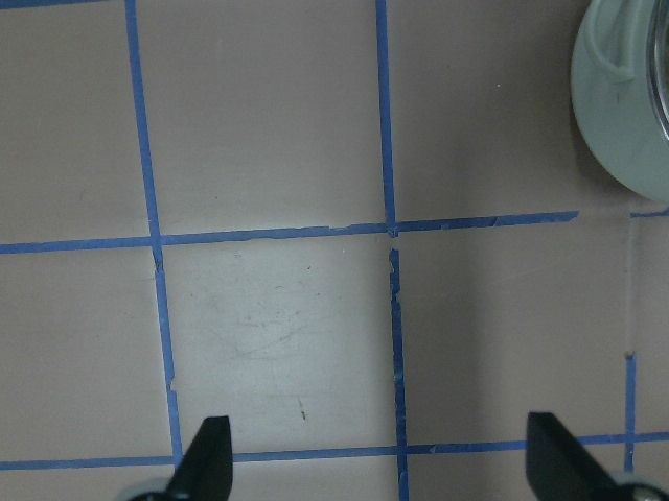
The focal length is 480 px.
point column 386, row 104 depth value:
46.9 cm
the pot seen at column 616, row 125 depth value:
40.1 cm
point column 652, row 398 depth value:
50.5 cm
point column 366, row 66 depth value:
46.5 cm
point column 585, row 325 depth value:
49.5 cm
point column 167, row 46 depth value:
46.5 cm
